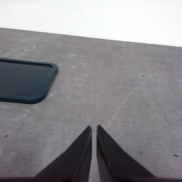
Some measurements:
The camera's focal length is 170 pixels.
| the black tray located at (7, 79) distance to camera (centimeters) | 36.8 |
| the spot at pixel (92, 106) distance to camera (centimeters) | 32.6 |
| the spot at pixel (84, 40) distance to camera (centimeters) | 64.7 |
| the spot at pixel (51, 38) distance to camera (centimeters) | 63.0 |
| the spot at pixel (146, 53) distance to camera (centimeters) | 59.7 |
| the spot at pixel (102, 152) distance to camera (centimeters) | 9.2 |
